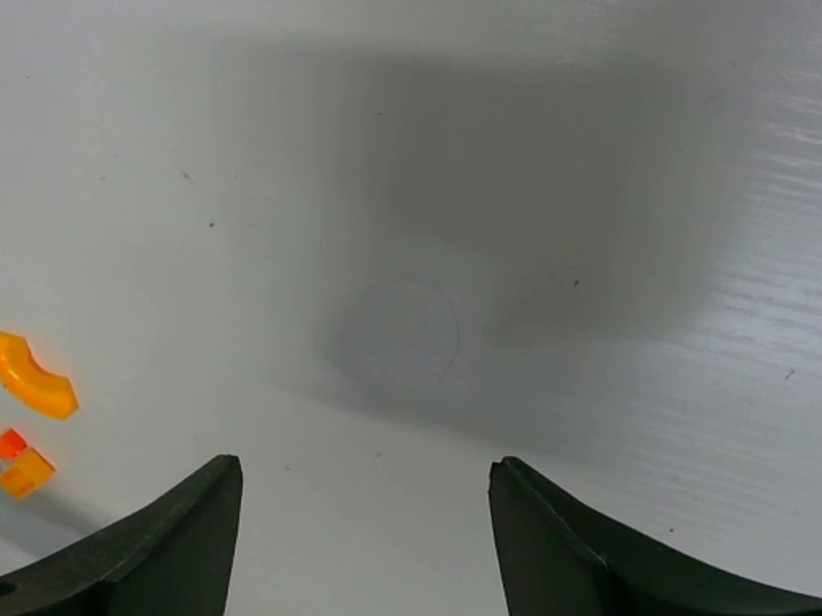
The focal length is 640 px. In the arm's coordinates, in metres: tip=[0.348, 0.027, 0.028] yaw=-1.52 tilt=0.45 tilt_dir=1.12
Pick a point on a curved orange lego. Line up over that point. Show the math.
Curved orange lego: pixel (46, 392)
Going straight down, the gripper lands at: (425, 364)
Error right in the image ~ -0.157 m
Error up in the image ~ -0.052 m
Image right, in the arm's axes = (cos(yaw), sin(yaw)) = (cos(-1.52), sin(-1.52)) = (0.051, -0.999)
Image up, in the arm's axes = (-sin(yaw), cos(yaw)) = (0.999, 0.051)
Move = error right * image right + error up * image up = -0.157 * (0.051, -0.999) + (-0.052) * (0.999, 0.051) = (-0.060, 0.154) m
New position = tip + move = (0.348, 0.027) + (-0.060, 0.154) = (0.288, 0.181) m
Length of the move = sqrt((-0.060)**2 + 0.154**2) = 0.165 m
Lined up before the move (within 0.02 m)? 0.165 >= 0.02, so no
